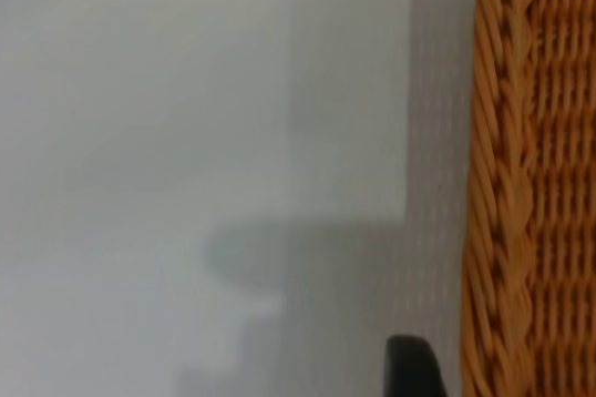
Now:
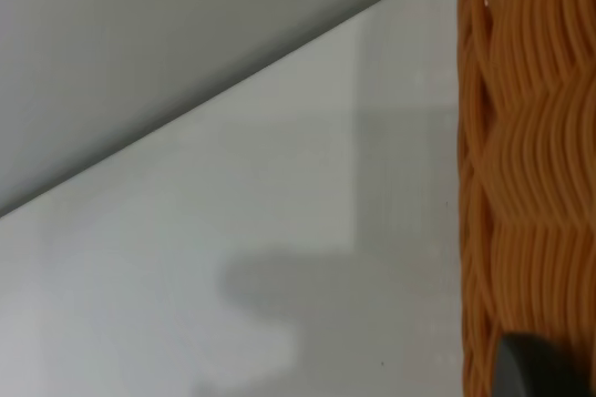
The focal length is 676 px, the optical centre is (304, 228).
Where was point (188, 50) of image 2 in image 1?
out of view
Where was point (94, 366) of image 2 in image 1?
[22, 149]
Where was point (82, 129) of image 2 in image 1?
out of view
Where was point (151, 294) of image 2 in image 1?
[87, 80]
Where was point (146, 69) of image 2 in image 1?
out of view
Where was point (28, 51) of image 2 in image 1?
out of view
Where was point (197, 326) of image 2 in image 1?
[134, 117]
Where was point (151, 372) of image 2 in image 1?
[81, 159]
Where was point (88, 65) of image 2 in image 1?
out of view
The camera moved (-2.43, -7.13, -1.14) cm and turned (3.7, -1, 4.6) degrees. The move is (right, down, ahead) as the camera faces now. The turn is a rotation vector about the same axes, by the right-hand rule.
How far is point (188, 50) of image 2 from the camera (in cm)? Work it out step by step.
Match in image 1: out of view, so can't triangulate
Depth by eye ~ 32.1 cm
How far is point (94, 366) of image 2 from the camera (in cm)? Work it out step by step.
Match in image 1: (22, 149)
Lens distortion: small
Corrected for the turn = (22, 149) rotated by (-3.7, 1, -4.6) degrees = (33, 215)
Shift in y = 215 - 366 = -151 px
Pixels from centre = 215 - 228 = -13 px
Depth = (focal length * move down - pixels from centre * move ahead) / shift = (676 * (-7.13) - (-13) * (-1.14)) / (-151) = (-4819.88 - 14.82) / (-151) = -4834.7 / (-151) = 32.0 cm
